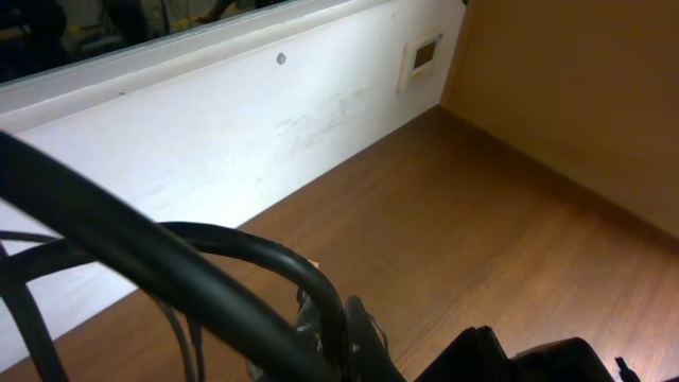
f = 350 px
Taking the point at 76,68 as the reference, how far behind it is the point at 509,144 in depth? (in centimetres) Return JSON. -> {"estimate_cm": 56.8}
Say which is nearer to the lens: the point at 122,93 or the point at 345,202. Return JSON. -> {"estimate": "point at 122,93"}
What's the depth of the point at 327,115 in this frame? (in centimetres) Return JSON. -> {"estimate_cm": 72.6}
dist the point at 76,68 to the point at 122,93? (in centimetres) Return JSON. -> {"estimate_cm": 5.7}
